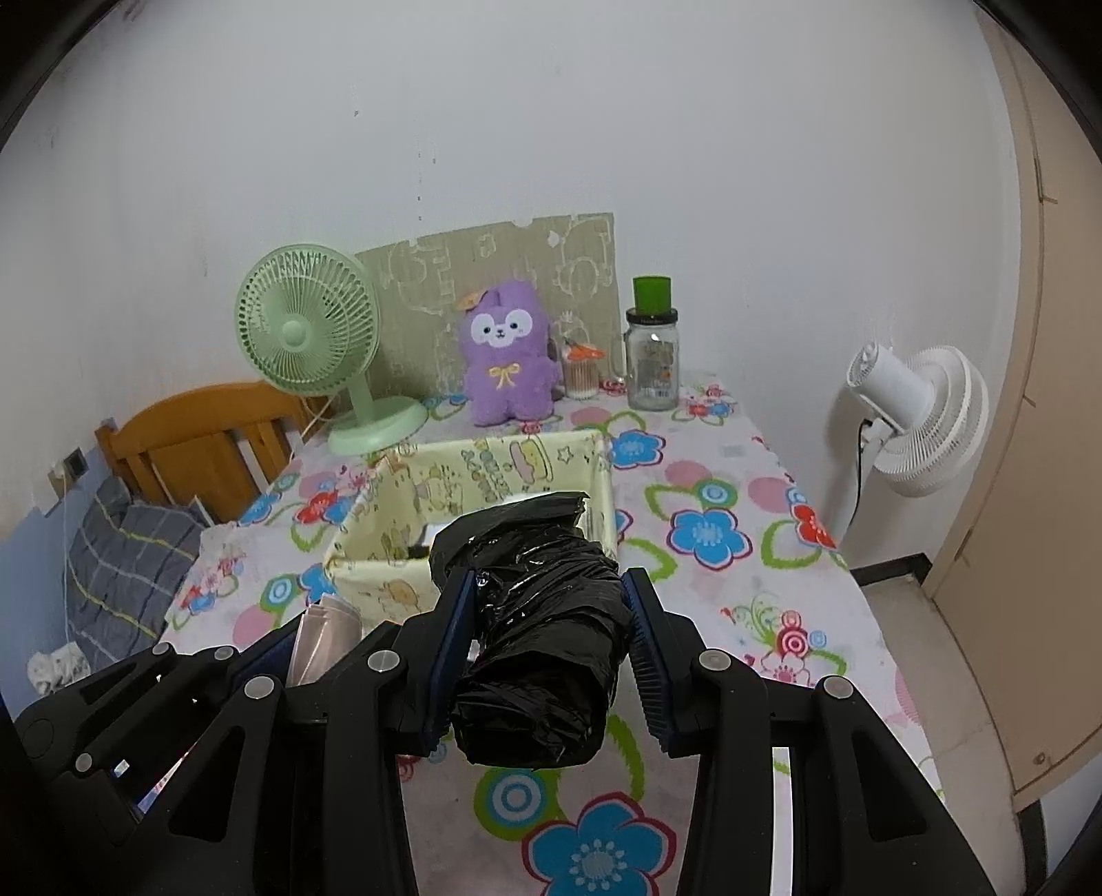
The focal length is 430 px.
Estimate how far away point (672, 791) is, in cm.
19.0
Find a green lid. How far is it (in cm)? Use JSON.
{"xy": [652, 291], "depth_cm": 50.3}
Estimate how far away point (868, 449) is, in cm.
58.8
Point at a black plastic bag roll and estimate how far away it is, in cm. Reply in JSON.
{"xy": [552, 624], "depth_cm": 8.7}
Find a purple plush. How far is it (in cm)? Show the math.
Position in the image: (510, 378)
Endpoints: (464, 357), (547, 348)
Apparent size = √((547 - 464)² + (357 - 348)²) = 83 px
True size ≈ 12.0 cm
Distance = focal length × true size / apparent size = 430 × 12.0 / 83 = 62.2 cm
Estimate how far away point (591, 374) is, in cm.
62.8
